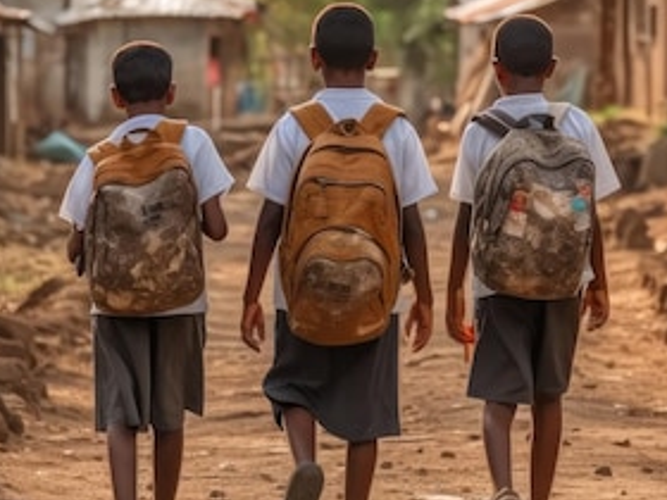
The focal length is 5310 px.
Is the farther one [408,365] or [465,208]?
[408,365]

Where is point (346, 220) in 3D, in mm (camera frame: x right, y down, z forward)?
(36, -83, 14781)

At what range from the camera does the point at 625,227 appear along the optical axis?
149ft

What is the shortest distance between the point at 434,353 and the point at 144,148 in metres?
13.5

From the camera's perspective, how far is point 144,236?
15.1m

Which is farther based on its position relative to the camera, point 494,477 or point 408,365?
point 408,365

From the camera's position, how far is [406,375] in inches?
1053

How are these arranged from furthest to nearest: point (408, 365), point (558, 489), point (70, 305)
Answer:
point (70, 305) → point (408, 365) → point (558, 489)

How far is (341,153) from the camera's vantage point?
49.1 ft

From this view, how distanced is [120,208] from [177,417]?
78 centimetres

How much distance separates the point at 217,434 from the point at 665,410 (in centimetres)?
268

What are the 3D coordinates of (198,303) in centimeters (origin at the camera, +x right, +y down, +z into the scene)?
(-39, 16, 1544)

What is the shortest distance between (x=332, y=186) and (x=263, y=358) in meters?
14.1

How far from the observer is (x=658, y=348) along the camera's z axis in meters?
29.8

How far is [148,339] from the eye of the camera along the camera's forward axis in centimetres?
1559

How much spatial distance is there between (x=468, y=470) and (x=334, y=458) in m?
0.91

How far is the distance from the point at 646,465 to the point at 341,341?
5.25m

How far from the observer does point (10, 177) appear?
228 feet

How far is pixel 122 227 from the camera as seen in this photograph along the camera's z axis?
15.1 metres

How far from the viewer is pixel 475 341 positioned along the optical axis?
1592cm

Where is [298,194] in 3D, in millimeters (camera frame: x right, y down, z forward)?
(-97, -157, 14888)

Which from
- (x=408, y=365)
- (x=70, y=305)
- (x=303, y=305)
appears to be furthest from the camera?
(x=70, y=305)

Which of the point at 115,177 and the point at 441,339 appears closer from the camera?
the point at 115,177
